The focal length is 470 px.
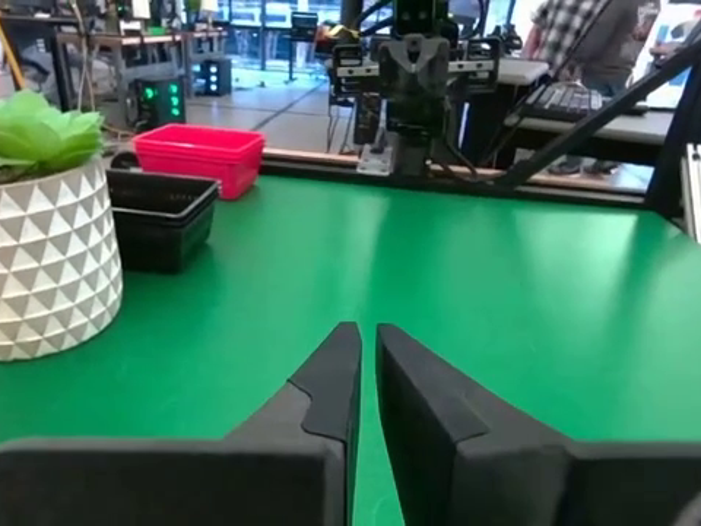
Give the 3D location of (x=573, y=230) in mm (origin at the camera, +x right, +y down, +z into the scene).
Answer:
(282, -42, 618)

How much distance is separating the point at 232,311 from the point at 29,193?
173 mm

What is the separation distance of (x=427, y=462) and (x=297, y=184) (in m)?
0.654

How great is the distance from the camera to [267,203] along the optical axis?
2.049ft

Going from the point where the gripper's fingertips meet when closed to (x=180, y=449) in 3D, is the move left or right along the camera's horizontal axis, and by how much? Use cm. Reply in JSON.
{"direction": "left", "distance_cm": 1.6}

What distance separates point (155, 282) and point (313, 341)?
16.6cm

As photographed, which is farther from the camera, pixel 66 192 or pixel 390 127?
pixel 390 127

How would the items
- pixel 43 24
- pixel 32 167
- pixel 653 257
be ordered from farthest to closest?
1. pixel 43 24
2. pixel 653 257
3. pixel 32 167

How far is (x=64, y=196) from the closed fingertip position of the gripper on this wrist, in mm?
270

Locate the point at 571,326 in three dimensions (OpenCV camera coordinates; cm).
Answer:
(18.8, 5.4, 41.3)

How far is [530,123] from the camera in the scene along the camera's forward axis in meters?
0.932

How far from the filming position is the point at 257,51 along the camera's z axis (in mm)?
4576

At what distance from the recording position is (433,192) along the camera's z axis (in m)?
0.715

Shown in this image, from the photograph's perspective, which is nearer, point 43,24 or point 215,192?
point 215,192

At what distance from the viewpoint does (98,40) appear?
320.3 centimetres

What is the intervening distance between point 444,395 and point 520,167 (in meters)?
0.694

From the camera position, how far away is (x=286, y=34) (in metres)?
4.552

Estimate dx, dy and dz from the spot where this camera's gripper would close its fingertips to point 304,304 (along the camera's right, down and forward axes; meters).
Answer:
(-0.044, 0.016, 0.303)

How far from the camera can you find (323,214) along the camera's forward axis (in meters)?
0.606

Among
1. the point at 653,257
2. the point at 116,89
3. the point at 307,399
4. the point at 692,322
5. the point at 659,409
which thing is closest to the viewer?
the point at 307,399

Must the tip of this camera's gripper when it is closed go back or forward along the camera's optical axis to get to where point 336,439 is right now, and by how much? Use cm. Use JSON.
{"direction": "back", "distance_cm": 5.0}

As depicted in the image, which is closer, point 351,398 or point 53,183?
point 351,398

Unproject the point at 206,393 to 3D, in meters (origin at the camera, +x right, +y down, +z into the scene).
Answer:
(-0.095, 0.086, 0.305)

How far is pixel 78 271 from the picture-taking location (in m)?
0.316

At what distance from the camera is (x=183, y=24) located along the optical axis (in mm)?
3986

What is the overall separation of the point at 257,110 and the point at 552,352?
12.921ft

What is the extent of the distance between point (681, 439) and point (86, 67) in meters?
3.866
